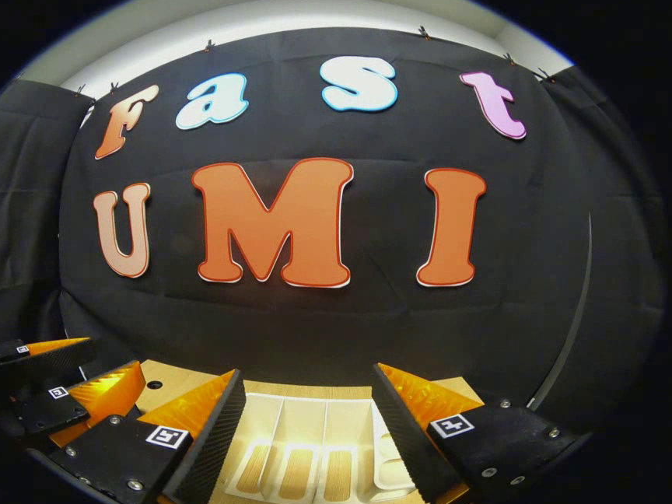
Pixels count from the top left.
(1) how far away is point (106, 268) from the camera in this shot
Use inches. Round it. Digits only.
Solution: 21
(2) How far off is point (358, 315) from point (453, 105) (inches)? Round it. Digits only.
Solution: 26
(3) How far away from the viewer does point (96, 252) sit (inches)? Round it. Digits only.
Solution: 21
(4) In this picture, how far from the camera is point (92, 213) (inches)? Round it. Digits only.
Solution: 20
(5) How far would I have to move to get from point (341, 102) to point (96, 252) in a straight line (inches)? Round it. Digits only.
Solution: 35
